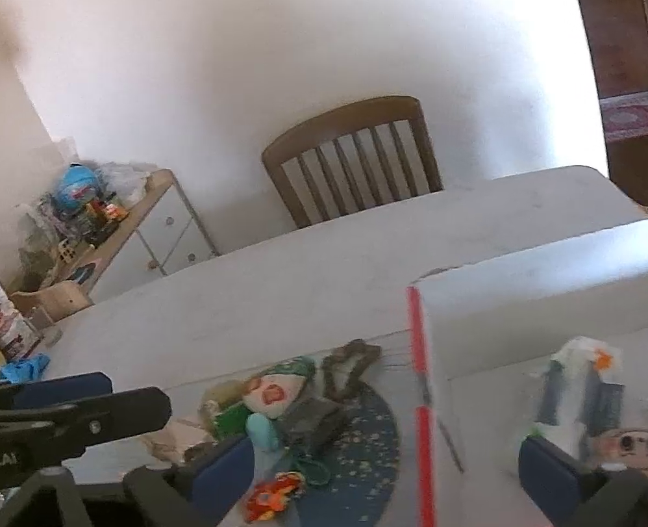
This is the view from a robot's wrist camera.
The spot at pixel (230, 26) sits 120 cm from the camera.
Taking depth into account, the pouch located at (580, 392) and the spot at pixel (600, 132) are 125 cm apart.
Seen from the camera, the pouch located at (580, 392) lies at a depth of 27 cm.
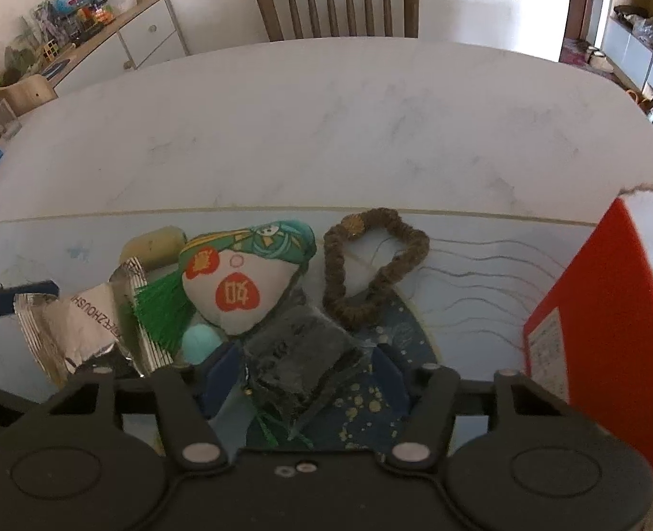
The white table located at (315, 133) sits 28 cm from the camera.
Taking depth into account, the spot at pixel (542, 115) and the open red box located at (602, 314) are 26 cm apart.
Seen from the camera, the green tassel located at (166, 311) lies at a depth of 20 cm.
